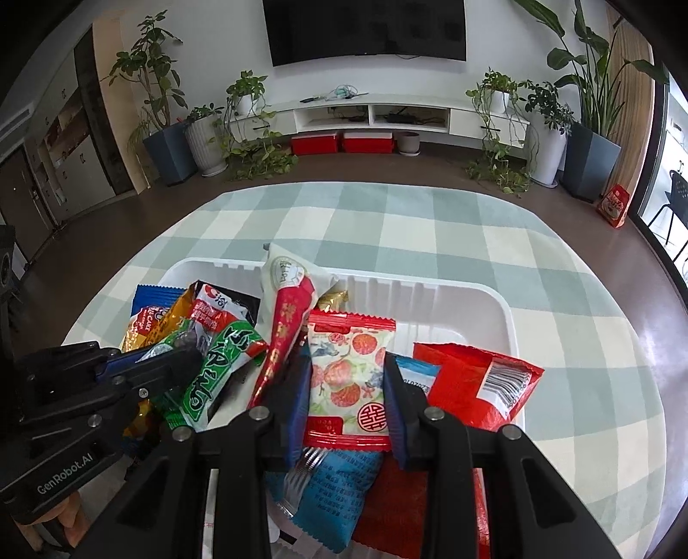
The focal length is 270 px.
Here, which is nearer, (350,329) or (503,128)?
(350,329)

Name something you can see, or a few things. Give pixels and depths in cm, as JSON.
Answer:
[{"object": "tray", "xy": [495, 301], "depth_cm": 15.2}, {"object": "fruit-print packet", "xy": [348, 370], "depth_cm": 9.6}, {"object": "barcode packet", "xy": [477, 383], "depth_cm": 10.0}, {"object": "counter", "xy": [387, 224], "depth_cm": 25.1}, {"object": "cone-shaped packet", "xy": [288, 301], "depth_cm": 11.6}]

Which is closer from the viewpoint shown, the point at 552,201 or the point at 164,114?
the point at 552,201

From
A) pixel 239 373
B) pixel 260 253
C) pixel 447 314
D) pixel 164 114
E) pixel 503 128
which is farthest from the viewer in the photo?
pixel 164 114

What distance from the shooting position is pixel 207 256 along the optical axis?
0.816 feet

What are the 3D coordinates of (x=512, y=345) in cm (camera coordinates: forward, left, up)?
(13.2, -9.9, -2.8)

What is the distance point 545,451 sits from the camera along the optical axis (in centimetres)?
10.9

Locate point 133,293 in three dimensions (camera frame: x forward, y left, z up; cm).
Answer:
(22.4, 23.8, 0.5)

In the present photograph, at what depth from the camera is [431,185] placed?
131.9 cm

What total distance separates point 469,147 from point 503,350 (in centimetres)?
204.5

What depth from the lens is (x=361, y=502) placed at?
90mm

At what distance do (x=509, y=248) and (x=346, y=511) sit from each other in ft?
0.840

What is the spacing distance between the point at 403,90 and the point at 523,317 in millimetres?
1961

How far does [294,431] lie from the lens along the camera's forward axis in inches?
2.73

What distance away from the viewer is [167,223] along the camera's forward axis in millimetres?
1433

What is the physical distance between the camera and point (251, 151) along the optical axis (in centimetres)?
169.3

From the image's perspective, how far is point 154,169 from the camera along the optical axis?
6.607ft

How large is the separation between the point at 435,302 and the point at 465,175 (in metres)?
1.595
